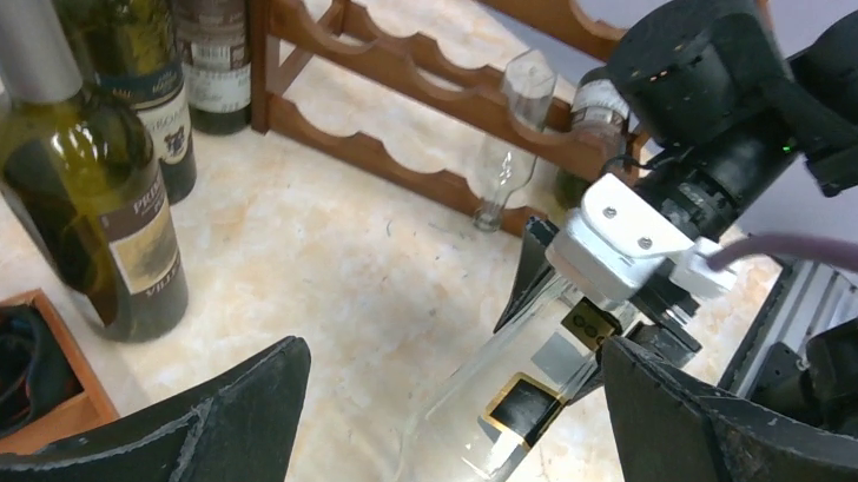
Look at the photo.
1. In a left-right flipped copy of this image, is the gripper to the right or left of the bottle @ (72, 167)?
Options: left | right
left
2. Which vertical edge of the picture, left or right, is furthest from the bottle @ (72, 167)?
Options: right | left
right
3. If you covered the half of the photo that does show the silver cap @ (38, 64), which half would stay visible, right or left?
Options: left | right
right
4. Facing the same way as the lens, would the silver cap @ (38, 64) be off to your left or right?
Options: right | left
left
